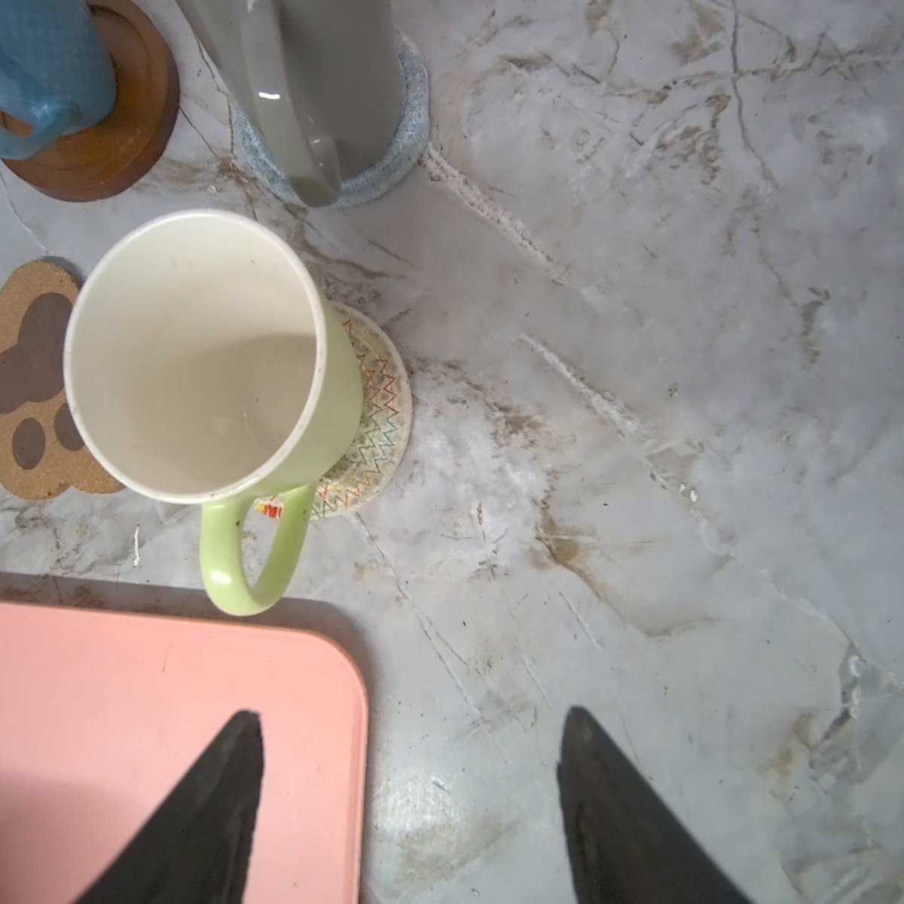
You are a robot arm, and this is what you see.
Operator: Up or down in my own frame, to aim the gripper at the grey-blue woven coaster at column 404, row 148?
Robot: up
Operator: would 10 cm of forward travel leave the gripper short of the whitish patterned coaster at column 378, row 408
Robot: yep
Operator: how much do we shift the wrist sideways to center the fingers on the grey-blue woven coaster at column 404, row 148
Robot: left by 0.5 cm
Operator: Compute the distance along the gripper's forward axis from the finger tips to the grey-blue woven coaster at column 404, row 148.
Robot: 23.0 cm
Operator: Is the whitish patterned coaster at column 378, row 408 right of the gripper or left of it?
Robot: left
